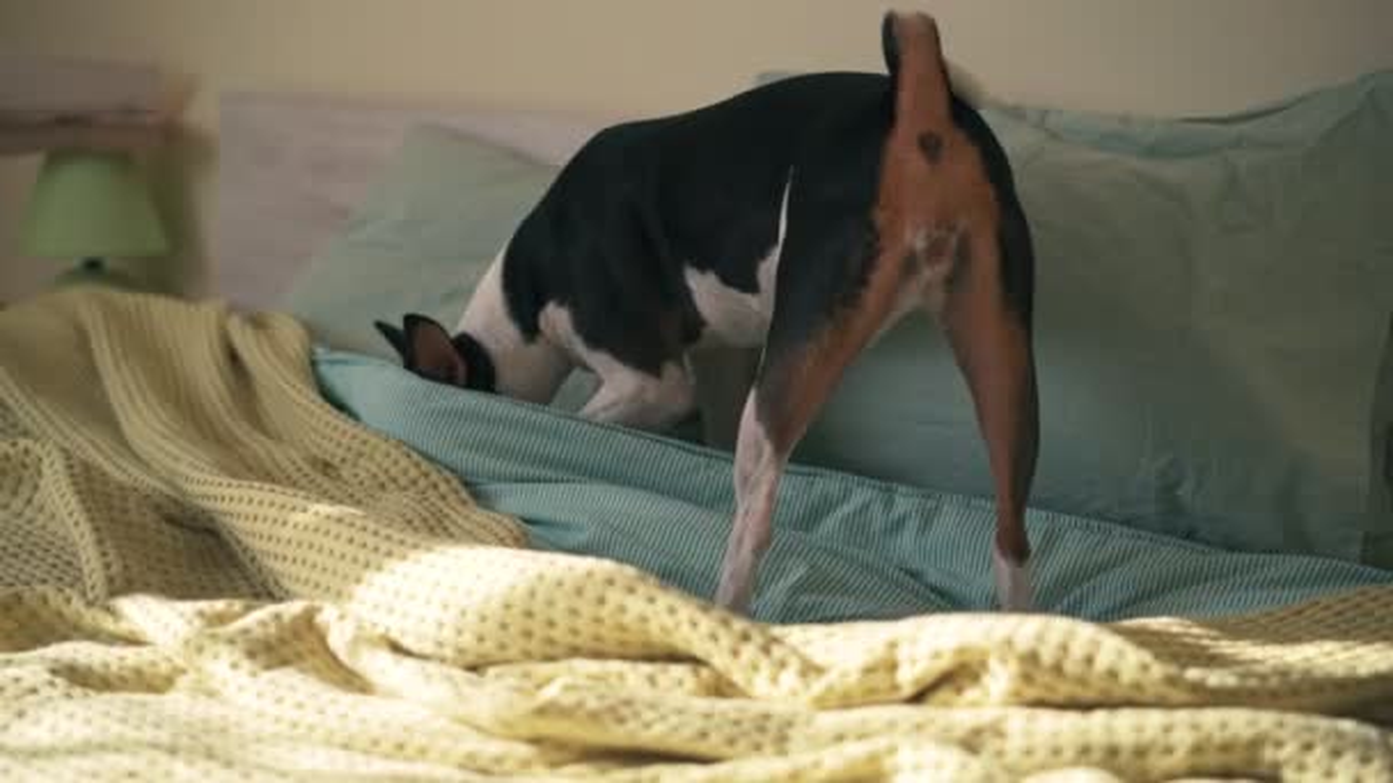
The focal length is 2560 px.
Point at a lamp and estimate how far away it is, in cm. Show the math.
Position in the image: (92, 216)
Opposite edges: (35, 182), (156, 255)
Apparent size = √((156 - 35)² + (255 - 182)²) = 141 px
Actual size ≈ 17.9 cm
Distance from the camera = focal length · actual size / apparent size = 2560 · 17.9 / 141 = 325.0 cm
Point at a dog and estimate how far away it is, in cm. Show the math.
Position in the image: (770, 278)
Opposite edges: (376, 323), (1032, 246)
Apparent size = √((1032 - 376)² + (323 - 246)²) = 661 px
Actual size ≈ 54.9 cm
Distance from the camera = focal length · actual size / apparent size = 2560 · 54.9 / 661 = 212.6 cm
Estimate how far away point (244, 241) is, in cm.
320.9
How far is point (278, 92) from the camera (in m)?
3.255
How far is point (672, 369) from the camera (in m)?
2.392
